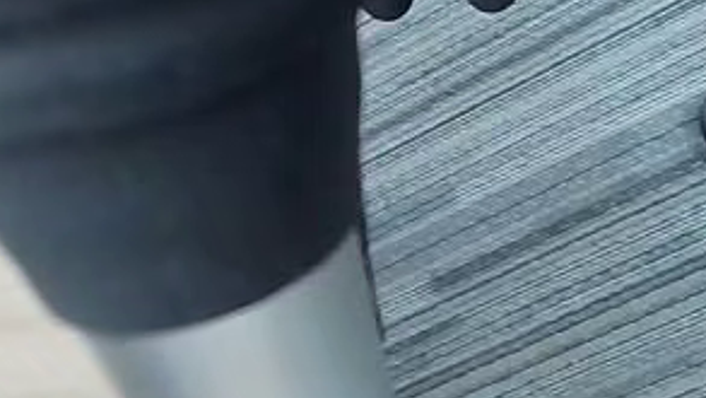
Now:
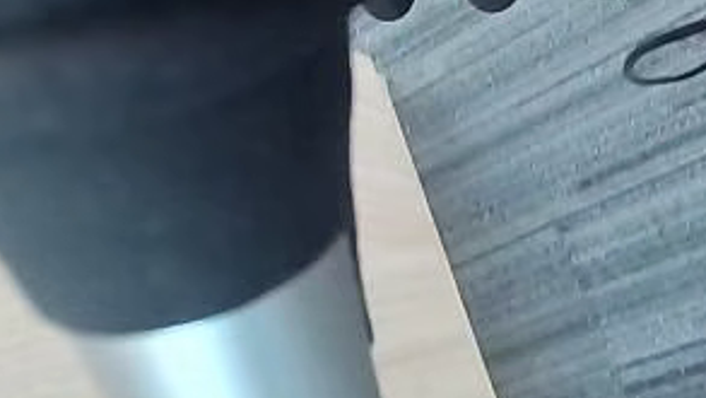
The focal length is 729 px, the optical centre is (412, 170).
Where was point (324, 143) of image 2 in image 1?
on the gripper
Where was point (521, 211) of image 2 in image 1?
hidden
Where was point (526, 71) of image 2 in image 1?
hidden
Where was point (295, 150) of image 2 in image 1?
on the gripper
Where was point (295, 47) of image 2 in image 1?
on the gripper
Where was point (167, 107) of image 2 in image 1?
on the gripper
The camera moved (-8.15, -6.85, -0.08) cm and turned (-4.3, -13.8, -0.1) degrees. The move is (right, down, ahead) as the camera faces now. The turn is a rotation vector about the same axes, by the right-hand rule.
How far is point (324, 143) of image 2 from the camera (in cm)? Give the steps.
Same point in image 1: it moves with the camera, so can't triangulate
Depth by eye ≈ 6.5 cm
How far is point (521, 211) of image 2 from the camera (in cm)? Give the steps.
Same point in image 1: hidden, so can't triangulate
Depth by eye ≈ 67.8 cm
